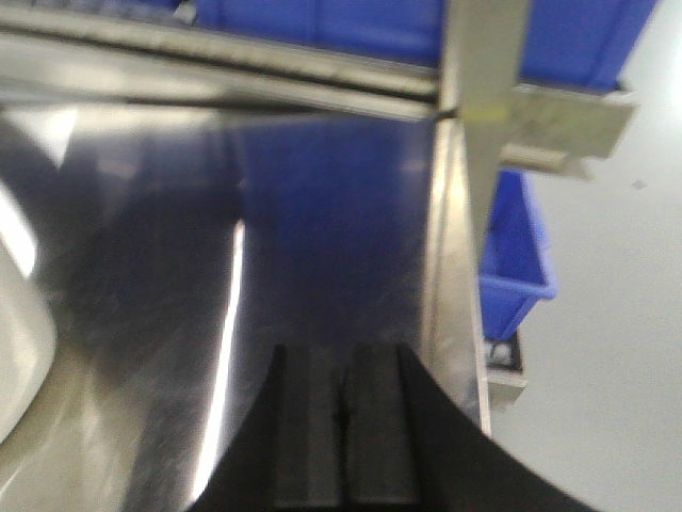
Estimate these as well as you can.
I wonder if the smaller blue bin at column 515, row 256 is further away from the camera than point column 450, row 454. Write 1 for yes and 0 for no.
1
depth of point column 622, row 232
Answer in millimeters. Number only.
1776
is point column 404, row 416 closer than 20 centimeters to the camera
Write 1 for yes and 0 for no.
1
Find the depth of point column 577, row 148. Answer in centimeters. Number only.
58.1
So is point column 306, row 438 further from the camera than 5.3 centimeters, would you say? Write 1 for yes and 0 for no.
1
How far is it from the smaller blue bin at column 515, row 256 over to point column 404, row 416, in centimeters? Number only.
110.2
